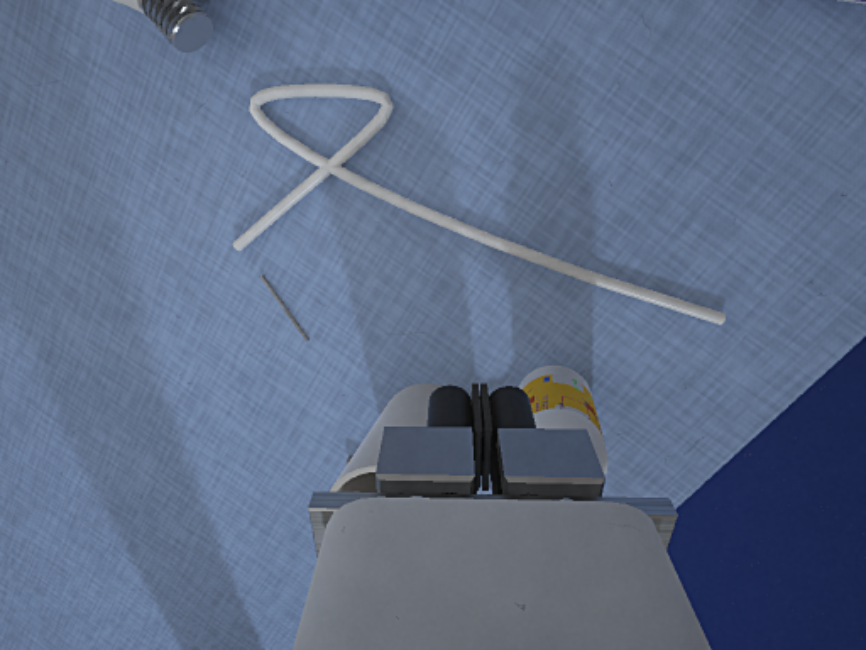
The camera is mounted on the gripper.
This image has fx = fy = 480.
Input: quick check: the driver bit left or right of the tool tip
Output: left
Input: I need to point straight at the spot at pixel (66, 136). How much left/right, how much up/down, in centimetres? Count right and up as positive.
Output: (-26.4, +6.4)
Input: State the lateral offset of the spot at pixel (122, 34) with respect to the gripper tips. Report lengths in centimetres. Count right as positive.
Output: -21.0
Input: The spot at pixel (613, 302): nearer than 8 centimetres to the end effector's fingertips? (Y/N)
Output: N.
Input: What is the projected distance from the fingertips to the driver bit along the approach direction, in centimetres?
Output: 15.4
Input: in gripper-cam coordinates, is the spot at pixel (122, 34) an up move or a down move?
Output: up
